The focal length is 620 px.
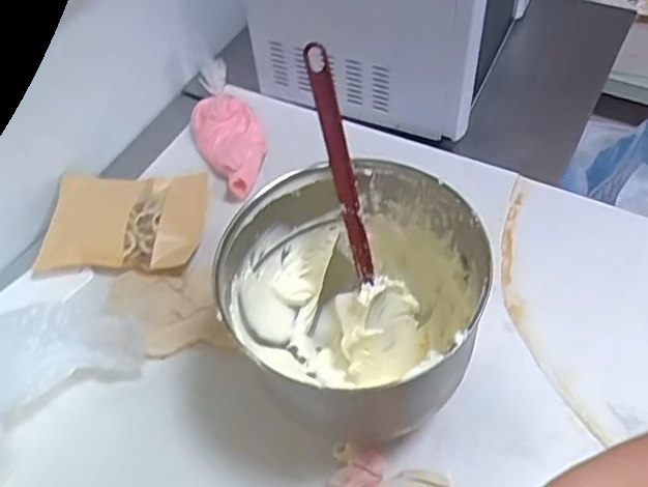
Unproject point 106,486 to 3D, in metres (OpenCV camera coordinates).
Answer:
(-0.221, 0.246, 0.628)

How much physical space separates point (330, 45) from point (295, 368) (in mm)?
454

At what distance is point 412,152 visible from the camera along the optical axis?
2.948ft

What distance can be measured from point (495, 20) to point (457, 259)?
63.3cm

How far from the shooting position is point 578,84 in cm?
120.2

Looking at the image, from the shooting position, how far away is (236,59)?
0.92 meters

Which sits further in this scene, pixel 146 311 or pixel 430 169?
pixel 430 169

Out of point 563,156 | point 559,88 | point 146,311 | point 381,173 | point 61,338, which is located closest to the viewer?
point 381,173

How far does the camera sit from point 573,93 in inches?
47.83

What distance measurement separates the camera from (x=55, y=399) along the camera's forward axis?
687mm

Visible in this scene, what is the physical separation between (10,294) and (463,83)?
2.091 feet

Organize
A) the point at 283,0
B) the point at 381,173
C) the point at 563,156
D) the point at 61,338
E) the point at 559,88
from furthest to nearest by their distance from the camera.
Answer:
the point at 563,156 → the point at 559,88 → the point at 283,0 → the point at 61,338 → the point at 381,173

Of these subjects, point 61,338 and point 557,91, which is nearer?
point 61,338

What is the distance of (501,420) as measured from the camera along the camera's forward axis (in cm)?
62.7

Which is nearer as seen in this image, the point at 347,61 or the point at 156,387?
the point at 156,387

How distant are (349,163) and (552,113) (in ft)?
2.74

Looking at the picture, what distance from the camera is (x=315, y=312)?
692 mm

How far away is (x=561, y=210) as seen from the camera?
2.675ft

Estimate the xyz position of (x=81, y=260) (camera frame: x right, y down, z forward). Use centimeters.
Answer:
(-30.3, 2.1, 77.5)

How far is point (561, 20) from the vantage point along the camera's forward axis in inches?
41.84

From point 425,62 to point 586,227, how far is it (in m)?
0.30

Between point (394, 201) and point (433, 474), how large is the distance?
26.5cm

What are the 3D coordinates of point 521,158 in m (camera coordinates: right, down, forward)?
(0.419, -0.181, 1.318)
